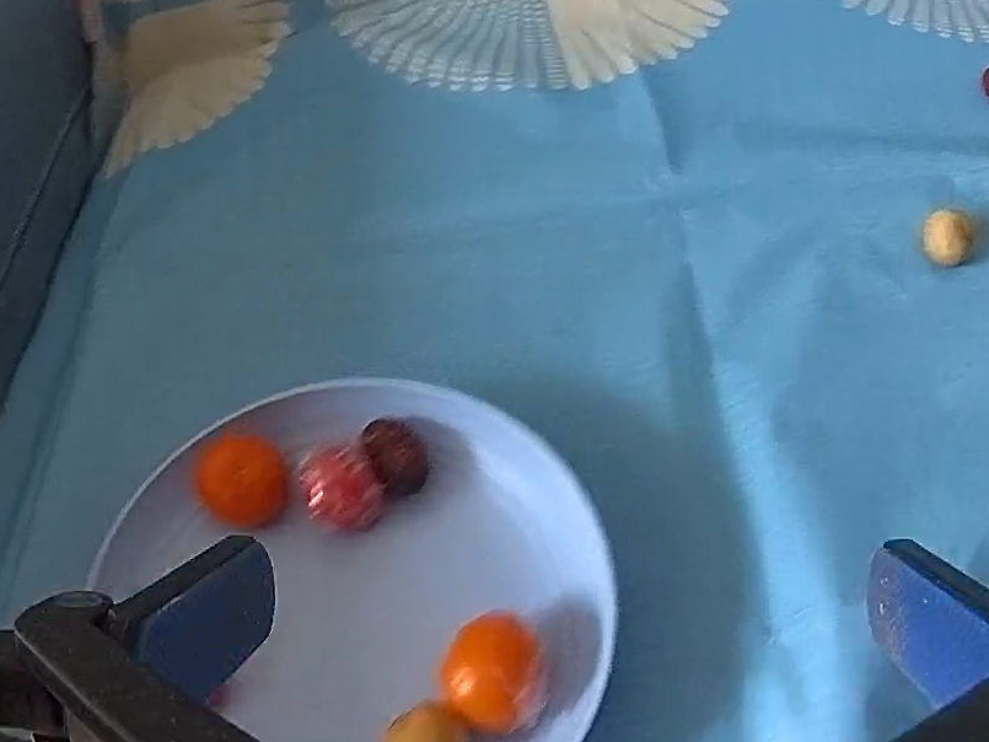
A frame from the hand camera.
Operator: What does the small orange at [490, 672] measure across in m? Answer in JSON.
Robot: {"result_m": 0.034}
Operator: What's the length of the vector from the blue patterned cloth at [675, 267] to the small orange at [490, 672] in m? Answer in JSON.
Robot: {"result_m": 0.211}
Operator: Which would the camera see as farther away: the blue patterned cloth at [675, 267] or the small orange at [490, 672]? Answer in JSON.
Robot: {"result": "blue patterned cloth"}
